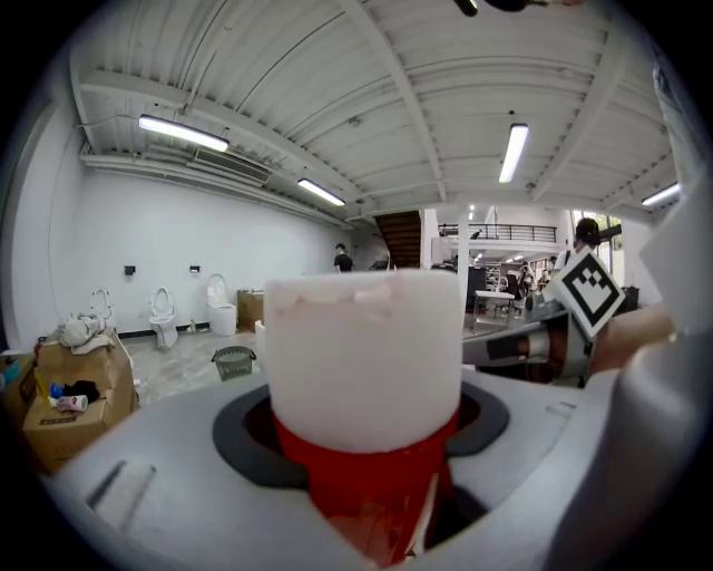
[INFO] sensor-to-spot at x=357, y=233 distance (m): 5.92
[INFO] the spot at x=362, y=151–the spot at x=254, y=211 distance (m): 2.42
[INFO] real distance the spot at x=398, y=185 to the spot at x=316, y=160 (m): 1.55
[INFO] deeper of the spot at x=227, y=213 and the spot at x=362, y=151: spot at x=227, y=213
